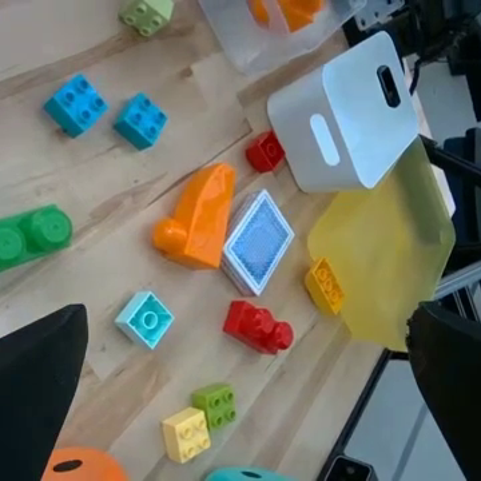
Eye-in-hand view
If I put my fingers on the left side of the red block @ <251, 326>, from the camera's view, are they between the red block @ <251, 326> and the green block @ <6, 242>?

Yes

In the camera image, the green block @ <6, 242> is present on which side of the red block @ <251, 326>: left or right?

Left

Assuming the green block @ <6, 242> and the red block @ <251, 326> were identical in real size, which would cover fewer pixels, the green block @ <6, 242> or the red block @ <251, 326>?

The red block

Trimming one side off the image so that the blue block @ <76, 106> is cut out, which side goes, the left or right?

Left

